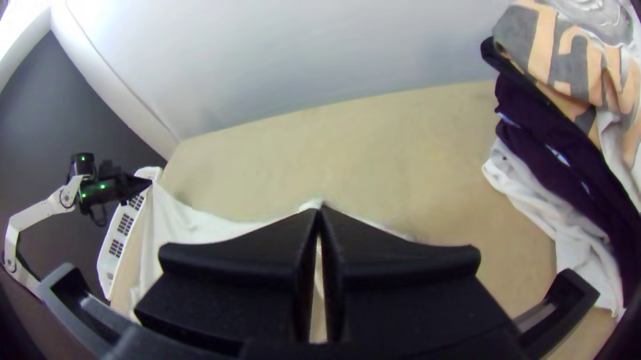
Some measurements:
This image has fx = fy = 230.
I need to know if the surface at 272,235 is closer than 50 mm to the camera. (Y/N)

N.

delta depth the surface at 145,86 vs the surface at 237,162?

294 mm.

What distance is the surface at 429,11 from the camera at?

332 mm.

What's the camera depth reading for the surface at 434,195?

230 mm.

